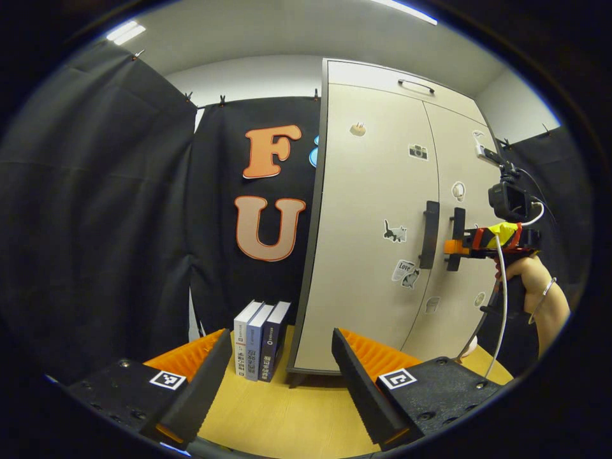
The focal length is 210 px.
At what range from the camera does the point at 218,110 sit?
0.94 metres

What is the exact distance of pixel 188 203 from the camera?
895 mm

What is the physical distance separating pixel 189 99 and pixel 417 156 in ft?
3.83

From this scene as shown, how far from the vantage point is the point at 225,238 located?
952 mm

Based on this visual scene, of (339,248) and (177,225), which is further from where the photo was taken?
(177,225)

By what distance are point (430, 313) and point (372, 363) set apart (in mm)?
404

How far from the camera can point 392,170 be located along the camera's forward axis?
14.96 inches

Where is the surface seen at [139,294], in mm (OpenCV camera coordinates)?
(-667, 306, 585)

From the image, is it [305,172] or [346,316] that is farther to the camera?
[305,172]

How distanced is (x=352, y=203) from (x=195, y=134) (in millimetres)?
1037

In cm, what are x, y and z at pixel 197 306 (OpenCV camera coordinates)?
(-58.5, 48.9, 93.4)

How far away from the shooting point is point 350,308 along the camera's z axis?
38.6cm

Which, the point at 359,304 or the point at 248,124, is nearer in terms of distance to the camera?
the point at 359,304

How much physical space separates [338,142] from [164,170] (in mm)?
769

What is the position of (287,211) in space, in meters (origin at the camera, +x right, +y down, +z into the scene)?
(-0.083, -0.089, 0.906)

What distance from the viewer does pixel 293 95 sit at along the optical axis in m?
0.94

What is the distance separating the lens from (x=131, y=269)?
1.798ft

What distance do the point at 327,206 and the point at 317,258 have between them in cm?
11.4

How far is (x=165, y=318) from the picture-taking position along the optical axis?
0.73 metres

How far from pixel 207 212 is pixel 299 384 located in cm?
93.0

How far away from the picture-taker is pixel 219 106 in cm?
93.9
